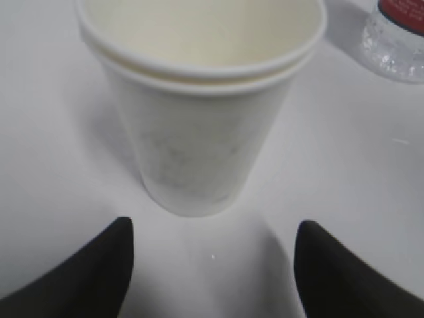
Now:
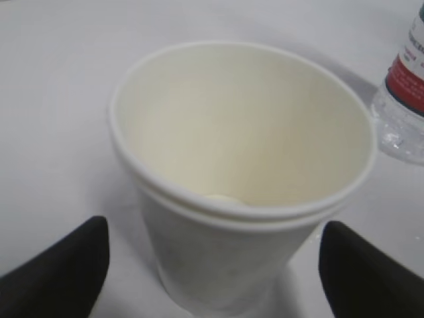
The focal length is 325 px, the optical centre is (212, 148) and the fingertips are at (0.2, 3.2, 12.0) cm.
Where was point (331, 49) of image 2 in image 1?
out of view
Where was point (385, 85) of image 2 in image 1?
[377, 6]
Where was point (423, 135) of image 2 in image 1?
[419, 54]
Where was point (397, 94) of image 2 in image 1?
[391, 14]
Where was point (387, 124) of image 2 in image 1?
[378, 45]
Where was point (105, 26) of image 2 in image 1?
out of view
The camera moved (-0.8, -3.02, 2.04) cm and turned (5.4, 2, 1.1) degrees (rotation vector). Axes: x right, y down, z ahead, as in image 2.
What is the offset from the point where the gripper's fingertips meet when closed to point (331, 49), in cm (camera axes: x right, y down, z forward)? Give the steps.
In image 1: out of view, so can't triangulate
Depth: about 29.7 cm
Right of the camera: about 10.8 cm
Down from the camera: about -8.9 cm
Offset = (right, down, depth) - fingertips = (10.8, -8.9, 29.7) - (0.2, 3.2, 12.0) = (10.6, -12.1, 17.7) cm
Between the fingers? no
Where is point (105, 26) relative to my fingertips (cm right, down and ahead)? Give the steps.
In image 1: out of view, so can't triangulate
Depth: about 30.1 cm
Right of the camera: about -9.7 cm
Down from the camera: about -11.2 cm
Offset = (right, down, depth) - fingertips = (-9.7, -11.2, 30.1) - (0.2, 3.2, 12.0) = (-9.9, -14.4, 18.1) cm
Between the fingers? no
